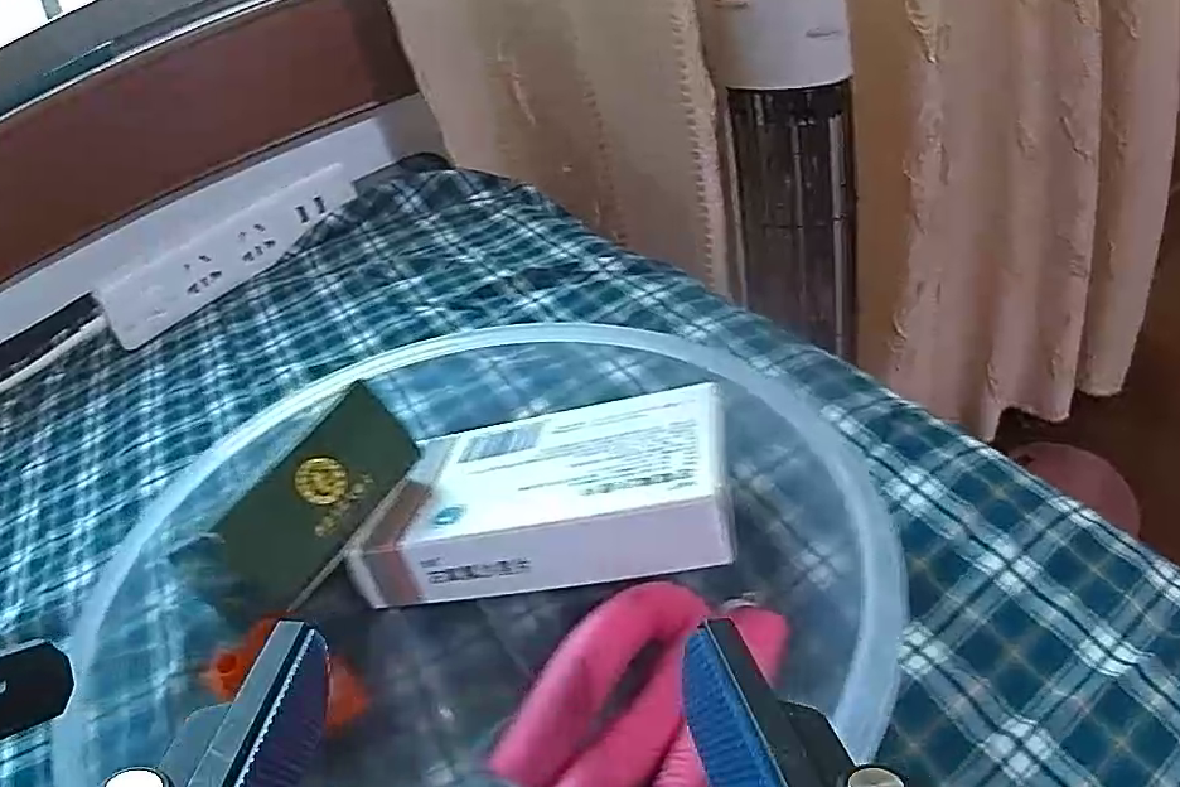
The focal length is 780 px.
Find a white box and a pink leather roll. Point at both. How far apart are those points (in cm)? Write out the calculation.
White box: pixel (620, 488), depth: about 19.0 cm
Pink leather roll: pixel (579, 778), depth: about 14.9 cm
Difference across the image: about 5.9 cm
Depth difference = 19.0 - 14.9 = 4.1 cm
Straight-line distance = sqrt(difference across the image^2 + depth difference^2) = sqrt(5.9^2 + 4.1^2) = 7.2 cm
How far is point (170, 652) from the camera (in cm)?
23.1
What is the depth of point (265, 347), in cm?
39.1
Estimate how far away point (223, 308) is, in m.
0.451
